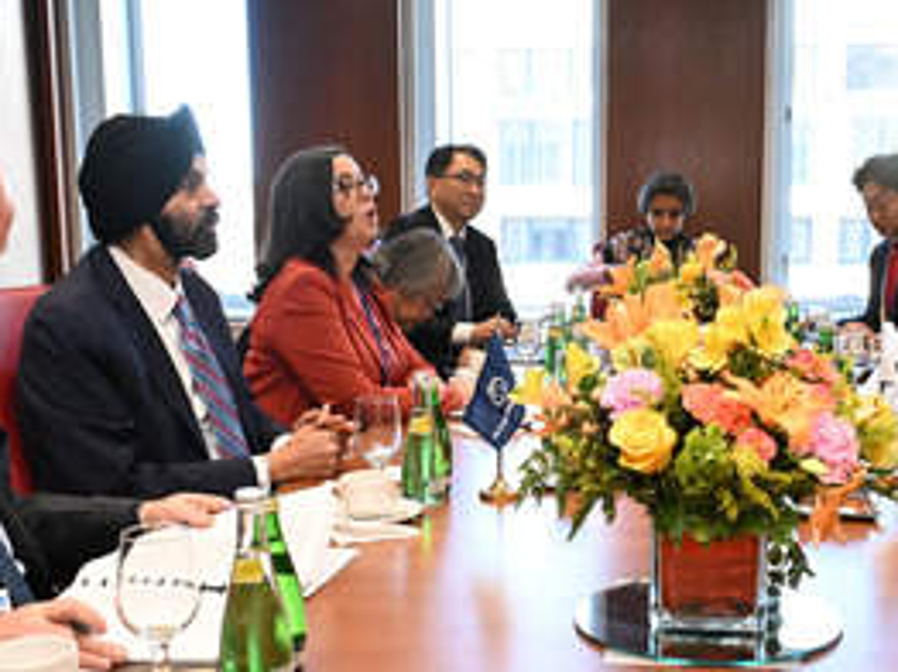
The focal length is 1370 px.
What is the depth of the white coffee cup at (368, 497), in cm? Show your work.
Edge pixels: (336, 493), (402, 493)
Real size ≈ 11.0 cm
Size in the image = 402 - 336 = 66 px
Depth = focal length * real size / size in the image = 1370 * 11.0 / 66 = 228.3 cm
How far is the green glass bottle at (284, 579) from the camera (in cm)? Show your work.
Edge pixels: (269, 495), (305, 649)
Real size ≈ 17.7 cm
Size in the image = sqrt((305 - 269)^2 + (649 - 495)^2) = 158 px
Depth = focal length * real size / size in the image = 1370 * 17.7 / 158 = 153.5 cm
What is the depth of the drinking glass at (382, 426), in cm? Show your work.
Edge pixels: (375, 392), (384, 469)
Real size ≈ 13.4 cm
Size in the image = sqrt((384 - 375)^2 + (469 - 392)^2) = 78 px
Depth = focal length * real size / size in the image = 1370 * 13.4 / 78 = 235.4 cm
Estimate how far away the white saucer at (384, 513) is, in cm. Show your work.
Edge pixels: (338, 512), (426, 510)
Real size ≈ 14.8 cm
Size in the image = sqrt((426 - 338)^2 + (512 - 510)^2) = 88 px
Depth = focal length * real size / size in the image = 1370 * 14.8 / 88 = 230.4 cm
